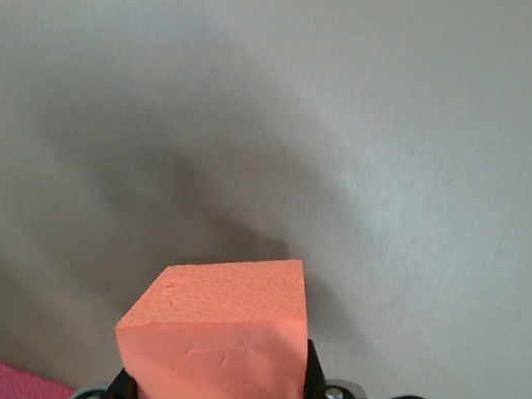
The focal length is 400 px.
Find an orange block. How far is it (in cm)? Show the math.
Pixel: (213, 340)
Opposite edges: (124, 366), (306, 357)
Apparent size = √((306 − 124)² + (366 − 357)²) = 182 px
Actual size ≈ 5.7 cm
Depth = focal length × actual size ÷ apparent size = 400 × 5.7 ÷ 182 = 12.5 cm
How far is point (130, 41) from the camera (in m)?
0.189
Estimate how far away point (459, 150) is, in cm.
18.1
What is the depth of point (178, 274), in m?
0.164
